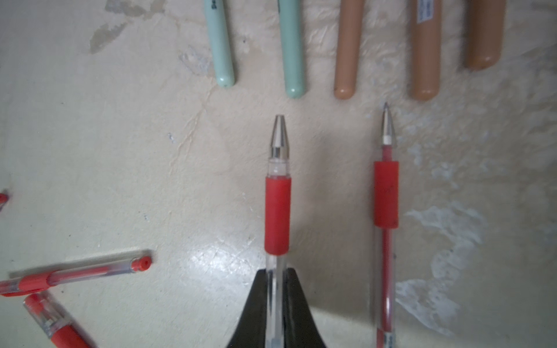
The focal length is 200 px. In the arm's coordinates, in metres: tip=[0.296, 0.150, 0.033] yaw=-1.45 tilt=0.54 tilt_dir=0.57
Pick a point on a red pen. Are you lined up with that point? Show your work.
Red pen: at (49, 318)
Spot straight below the gripper: (273, 283)
Offset right in the picture: about -0.177 m
Offset up in the picture: about -0.052 m
Picture right, in the arm's axes = (cos(yaw), sin(yaw)) = (cos(-1.45), sin(-1.45)) = (0.121, -0.993)
Picture up, in the arm's axes = (-sin(yaw), cos(yaw)) = (0.993, 0.121)
Move = offset right * picture right + offset up * picture up = -0.177 * (0.121, -0.993) + (-0.052) * (0.993, 0.121) = (-0.073, 0.169) m
Target = tip + move = (0.296, 0.150) + (-0.073, 0.169) = (0.223, 0.319) m
Distance to move = sqrt((-0.073)^2 + 0.169^2) = 0.184 m
Lined up (within 0.02 m)? 0.184 >= 0.02, so no
